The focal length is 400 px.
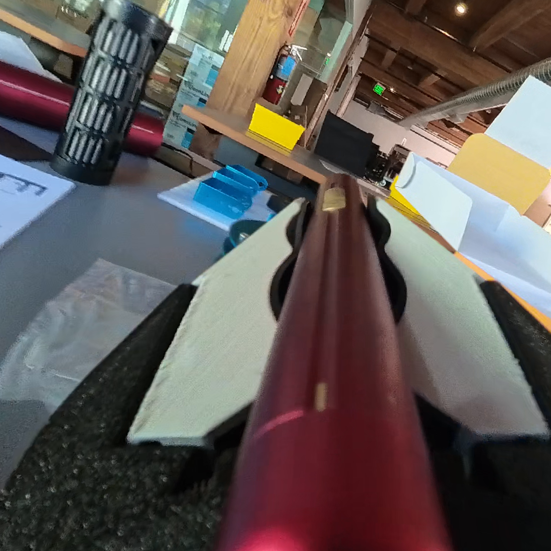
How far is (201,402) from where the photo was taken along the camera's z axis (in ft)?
0.240

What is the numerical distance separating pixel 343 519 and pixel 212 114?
1.620 metres

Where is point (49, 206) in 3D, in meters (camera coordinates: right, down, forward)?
(-0.181, -0.061, 0.367)

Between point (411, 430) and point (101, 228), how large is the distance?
14.32 inches

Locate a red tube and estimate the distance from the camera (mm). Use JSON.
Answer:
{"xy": [332, 411], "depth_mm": 50}

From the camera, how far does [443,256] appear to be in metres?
0.096

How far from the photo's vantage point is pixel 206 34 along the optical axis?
158.00 inches

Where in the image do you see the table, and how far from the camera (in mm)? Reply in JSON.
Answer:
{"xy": [135, 230], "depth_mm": 393}

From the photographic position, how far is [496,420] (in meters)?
0.061

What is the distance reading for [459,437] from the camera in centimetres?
6.2

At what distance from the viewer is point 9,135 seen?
464mm

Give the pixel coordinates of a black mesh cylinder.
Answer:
(109,95)

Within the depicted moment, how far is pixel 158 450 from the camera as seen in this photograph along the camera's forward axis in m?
0.068

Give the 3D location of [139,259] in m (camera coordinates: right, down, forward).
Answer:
(-0.104, -0.016, 0.347)

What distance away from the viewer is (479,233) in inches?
32.97
